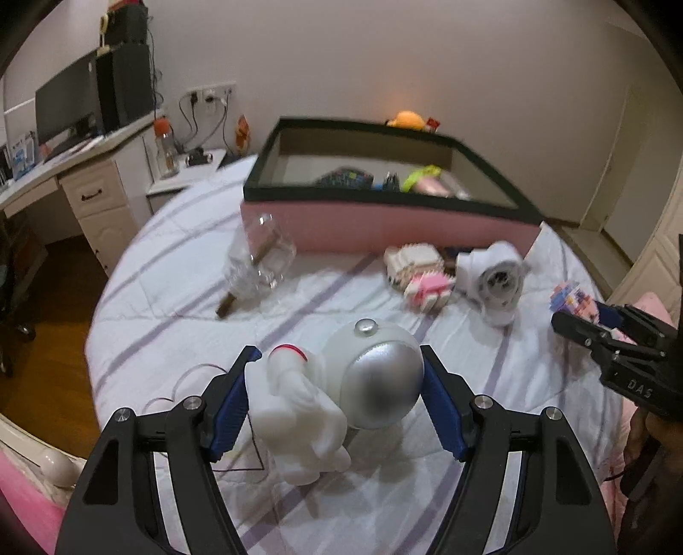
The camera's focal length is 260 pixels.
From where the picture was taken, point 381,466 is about 4 in away.
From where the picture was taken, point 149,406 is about 4 in away.
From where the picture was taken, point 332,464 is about 3 in away.
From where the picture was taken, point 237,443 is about 4 in away.
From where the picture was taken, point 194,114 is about 37 in away.
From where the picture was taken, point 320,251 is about 8 in away.
